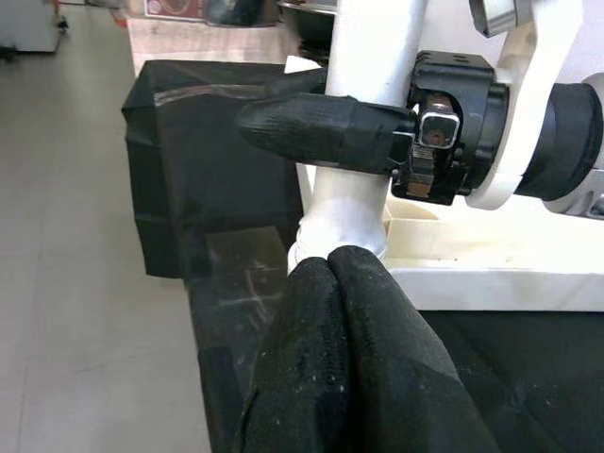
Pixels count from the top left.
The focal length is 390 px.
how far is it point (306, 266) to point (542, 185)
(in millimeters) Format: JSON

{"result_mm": 118}

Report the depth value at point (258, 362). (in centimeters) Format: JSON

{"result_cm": 6.6}

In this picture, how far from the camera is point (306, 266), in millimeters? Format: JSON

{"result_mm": 90}

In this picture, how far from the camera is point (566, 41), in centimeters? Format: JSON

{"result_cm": 12.3}

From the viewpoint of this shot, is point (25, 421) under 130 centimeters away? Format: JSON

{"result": true}

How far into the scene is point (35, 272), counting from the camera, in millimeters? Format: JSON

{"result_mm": 1021}

